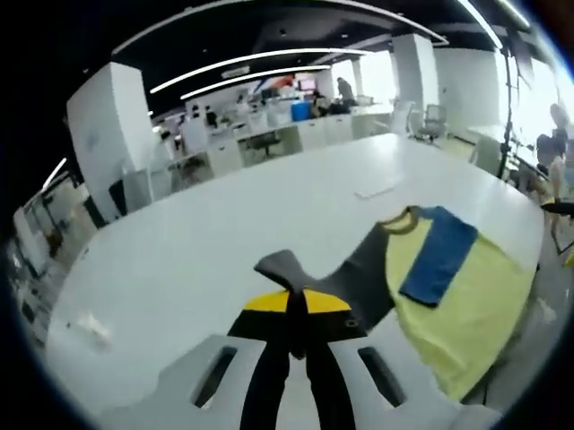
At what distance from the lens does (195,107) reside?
11.718ft

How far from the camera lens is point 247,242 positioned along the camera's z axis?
0.496m

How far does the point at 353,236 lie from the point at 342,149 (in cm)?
72.1

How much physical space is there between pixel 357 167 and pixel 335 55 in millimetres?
7418

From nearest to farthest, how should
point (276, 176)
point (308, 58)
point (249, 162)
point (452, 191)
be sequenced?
point (452, 191) → point (276, 176) → point (249, 162) → point (308, 58)

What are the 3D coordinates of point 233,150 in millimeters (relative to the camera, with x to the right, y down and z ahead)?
(-751, -746, 2190)

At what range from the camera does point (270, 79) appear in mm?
6540

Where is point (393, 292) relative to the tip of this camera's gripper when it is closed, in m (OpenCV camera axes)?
(0.182, 0.099, 0.164)

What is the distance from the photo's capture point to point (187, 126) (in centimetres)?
188.2

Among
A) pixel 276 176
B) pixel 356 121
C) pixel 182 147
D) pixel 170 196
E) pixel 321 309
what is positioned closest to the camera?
pixel 321 309

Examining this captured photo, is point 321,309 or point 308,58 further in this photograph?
point 308,58

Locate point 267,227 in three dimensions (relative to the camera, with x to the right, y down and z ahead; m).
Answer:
(-0.075, 0.050, 0.532)

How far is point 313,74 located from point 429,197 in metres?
8.584

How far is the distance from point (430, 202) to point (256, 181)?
697 millimetres

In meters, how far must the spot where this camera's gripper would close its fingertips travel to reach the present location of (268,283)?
0.272

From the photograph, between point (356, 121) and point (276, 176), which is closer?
point (276, 176)

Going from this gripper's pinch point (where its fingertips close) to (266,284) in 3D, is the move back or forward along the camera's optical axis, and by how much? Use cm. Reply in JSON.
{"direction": "forward", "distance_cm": 24.6}

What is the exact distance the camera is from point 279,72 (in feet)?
20.682

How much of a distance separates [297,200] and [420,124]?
12.210ft

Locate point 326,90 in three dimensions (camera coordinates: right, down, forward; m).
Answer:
(1.395, -5.124, 6.926)

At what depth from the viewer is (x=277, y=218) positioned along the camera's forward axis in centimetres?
56.6

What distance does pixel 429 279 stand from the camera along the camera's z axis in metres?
0.285

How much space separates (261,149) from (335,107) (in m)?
1.467

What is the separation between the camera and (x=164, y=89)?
405.9 cm

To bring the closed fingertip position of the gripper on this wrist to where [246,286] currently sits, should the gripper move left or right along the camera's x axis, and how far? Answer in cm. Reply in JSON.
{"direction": "left", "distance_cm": 10.0}

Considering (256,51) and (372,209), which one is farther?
(256,51)

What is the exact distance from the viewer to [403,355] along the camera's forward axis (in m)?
0.192
